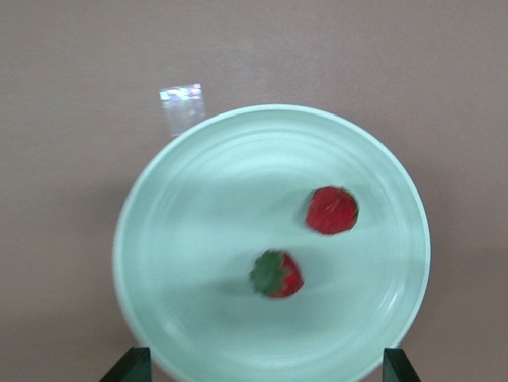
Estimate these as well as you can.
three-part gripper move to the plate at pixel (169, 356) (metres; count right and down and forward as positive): -0.069, 0.040, 0.083
